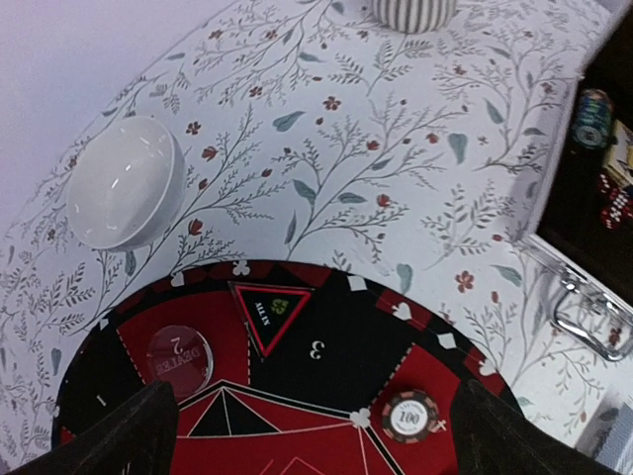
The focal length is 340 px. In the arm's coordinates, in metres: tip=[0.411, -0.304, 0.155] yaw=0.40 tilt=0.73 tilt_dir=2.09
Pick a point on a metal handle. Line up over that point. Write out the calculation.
Metal handle: pixel (575, 281)
Spot straight below the gripper: (336, 357)
Gap right in the image ≈ 0.191 m
Gap up in the image ≈ 0.044 m
Image right, in the arm's axes = (cos(yaw), sin(yaw)) = (cos(0.40), sin(0.40)) = (0.921, 0.389)
Image up, in the arm's axes = (-sin(yaw), cos(yaw)) = (-0.389, 0.921)
Move = gap right * image right + gap up * image up = 0.191 * (0.921, 0.389) + 0.044 * (-0.389, 0.921) = (0.159, 0.115) m
Target = tip + move = (0.411, -0.304) + (0.159, 0.115) = (0.570, -0.189) m
Distance to move = sqrt(0.159^2 + 0.115^2) = 0.196 m
Lined up before the move (within 0.02 m)? 0.196 >= 0.02, so no
